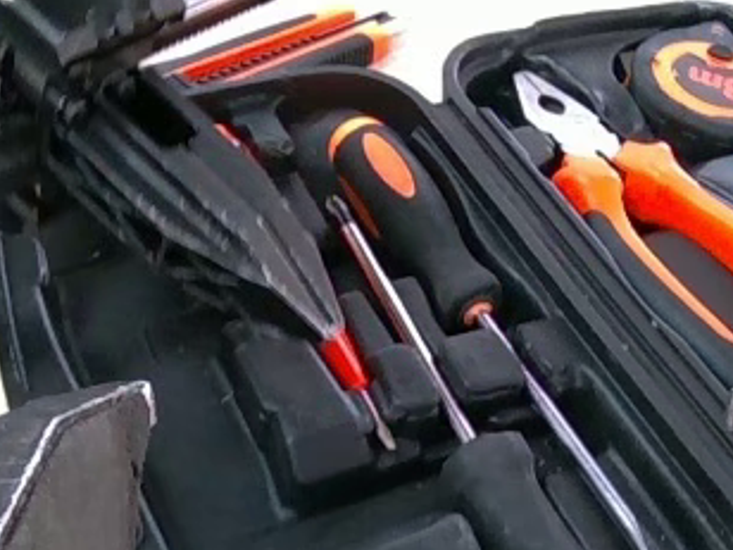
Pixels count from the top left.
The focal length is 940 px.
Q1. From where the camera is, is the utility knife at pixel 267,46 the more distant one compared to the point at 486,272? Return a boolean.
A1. true

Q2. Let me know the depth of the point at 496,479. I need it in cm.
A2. around 16.1 centimetres

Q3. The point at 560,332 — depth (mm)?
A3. around 190 millimetres

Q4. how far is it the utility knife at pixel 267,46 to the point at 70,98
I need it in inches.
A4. around 4.7 inches

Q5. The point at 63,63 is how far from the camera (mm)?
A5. around 179 millimetres

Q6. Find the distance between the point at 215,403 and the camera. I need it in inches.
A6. around 7.2 inches

